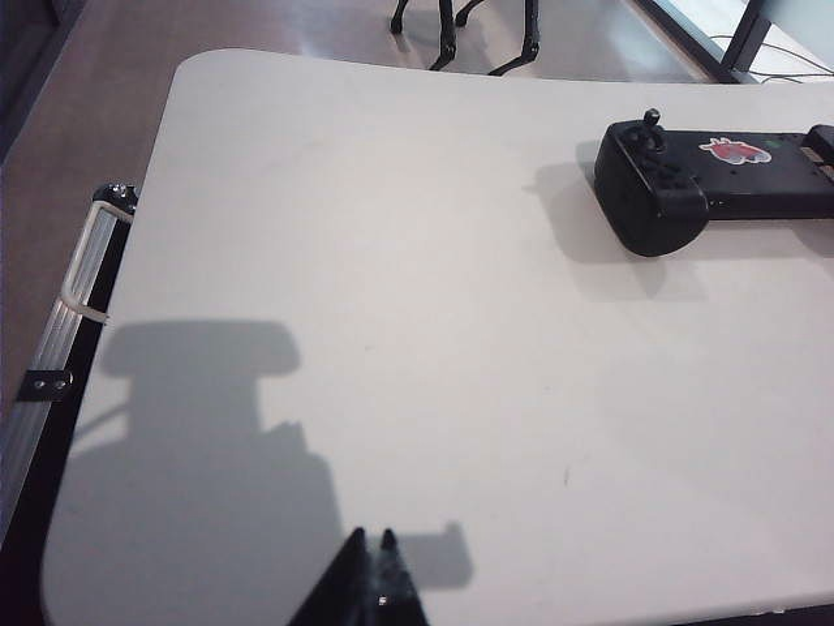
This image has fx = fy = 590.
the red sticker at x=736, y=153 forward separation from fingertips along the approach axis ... 0.36m.
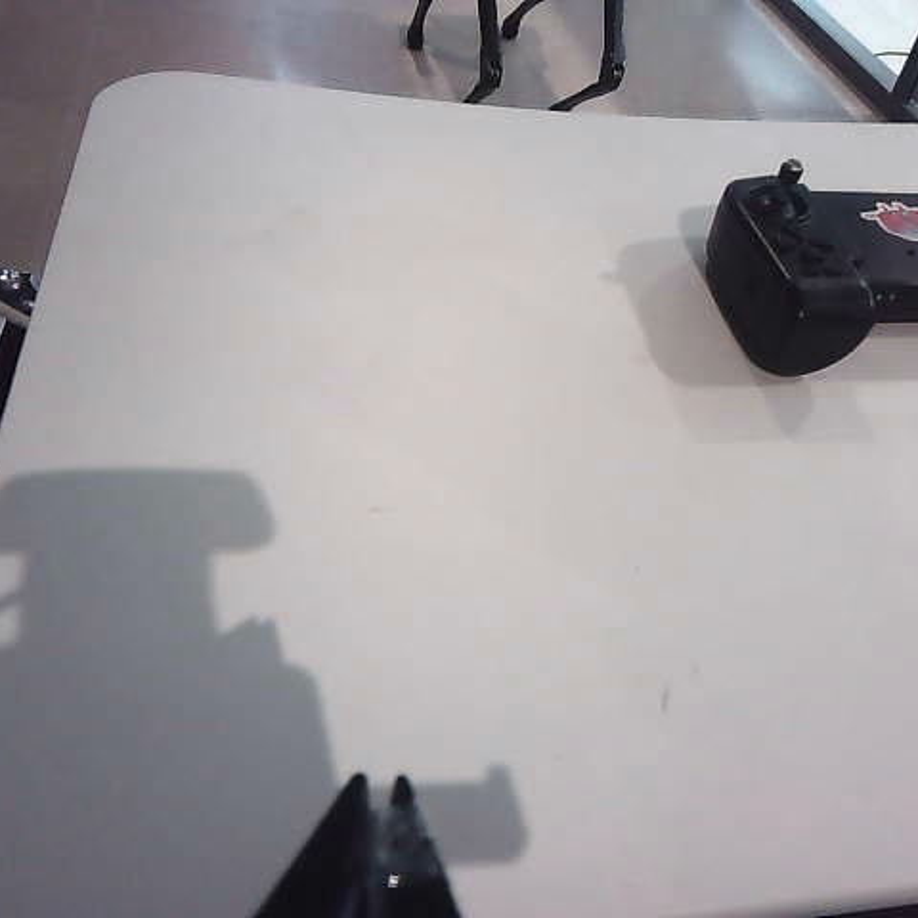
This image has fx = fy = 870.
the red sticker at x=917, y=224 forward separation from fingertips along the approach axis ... 0.36m.
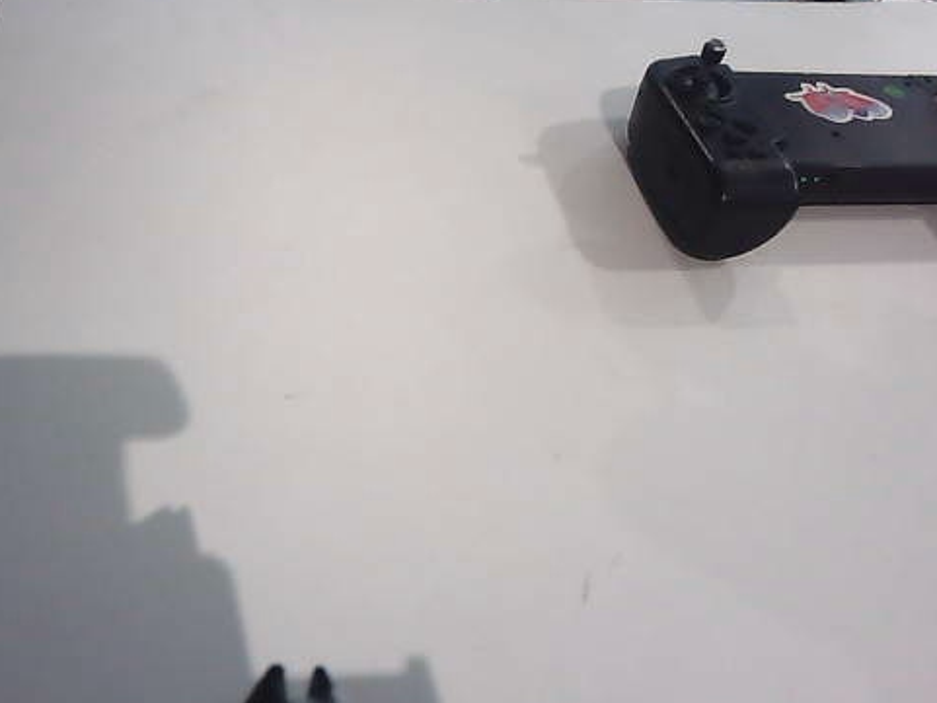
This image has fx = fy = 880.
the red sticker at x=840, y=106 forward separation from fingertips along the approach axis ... 0.36m.
